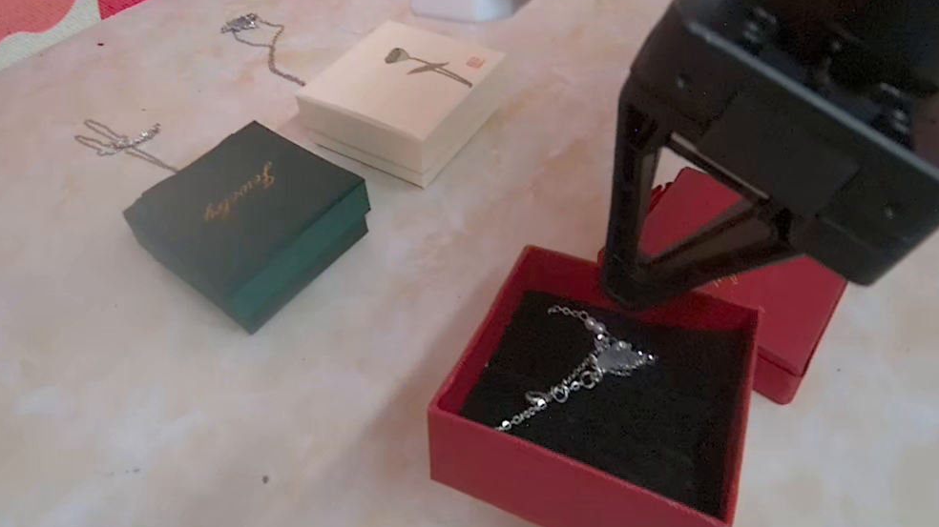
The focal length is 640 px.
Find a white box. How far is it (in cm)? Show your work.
Pixel: (398, 104)
Endpoints: (329, 66), (479, 126)
Size in the image = √((479 − 329)² + (126 − 66)²) = 162 px
Real size ≈ 9.3 cm
Distance = focal length × real size ÷ size in the image = 640 × 9.3 ÷ 162 = 36.7 cm
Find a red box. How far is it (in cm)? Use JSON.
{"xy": [570, 496], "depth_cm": 16.5}
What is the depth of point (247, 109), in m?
0.419
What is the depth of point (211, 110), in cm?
42.2
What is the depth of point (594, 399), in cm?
18.3
